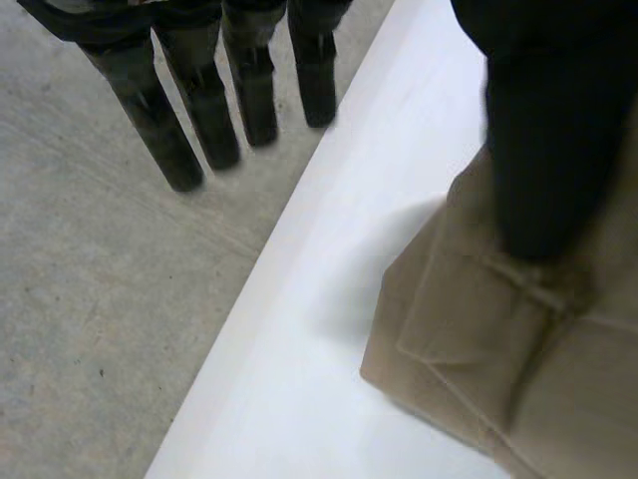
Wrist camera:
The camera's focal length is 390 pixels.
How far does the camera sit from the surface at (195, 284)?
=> 50.2 cm
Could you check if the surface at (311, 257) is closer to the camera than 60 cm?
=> Yep
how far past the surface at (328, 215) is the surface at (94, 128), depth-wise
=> 10.7 cm
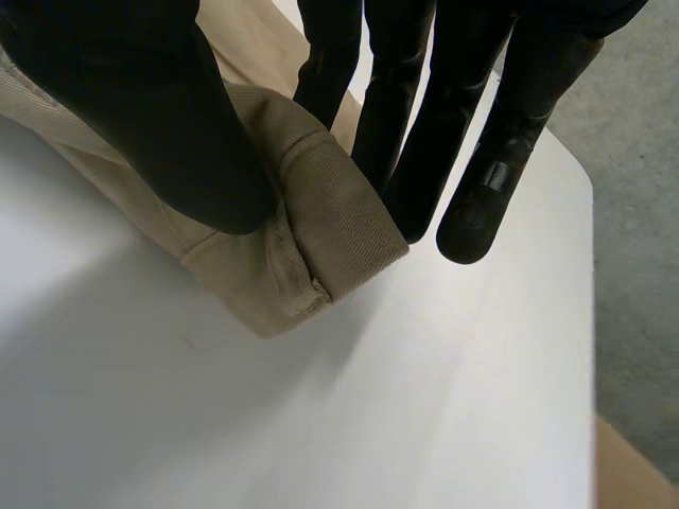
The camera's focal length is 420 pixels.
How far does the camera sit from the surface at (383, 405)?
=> 22.2 cm
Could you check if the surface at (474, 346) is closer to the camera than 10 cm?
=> Nope
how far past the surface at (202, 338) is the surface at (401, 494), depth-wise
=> 3.2 cm
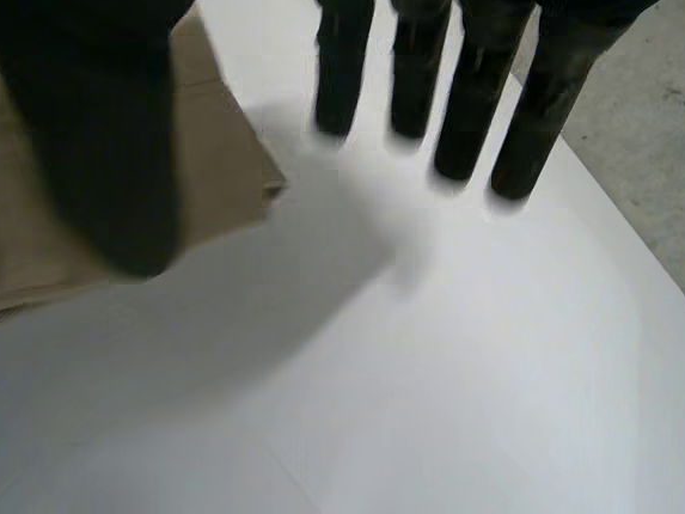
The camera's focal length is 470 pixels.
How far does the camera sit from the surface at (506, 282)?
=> 25.6 cm
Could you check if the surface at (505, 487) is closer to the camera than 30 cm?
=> Yep
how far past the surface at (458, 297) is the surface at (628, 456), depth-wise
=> 4.1 cm
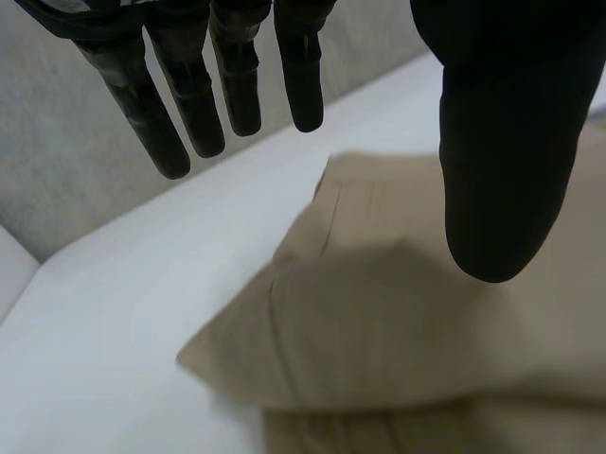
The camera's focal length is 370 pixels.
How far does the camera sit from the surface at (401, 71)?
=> 62.6 cm
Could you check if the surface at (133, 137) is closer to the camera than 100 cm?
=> Yep
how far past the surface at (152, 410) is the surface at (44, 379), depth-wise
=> 8.1 cm
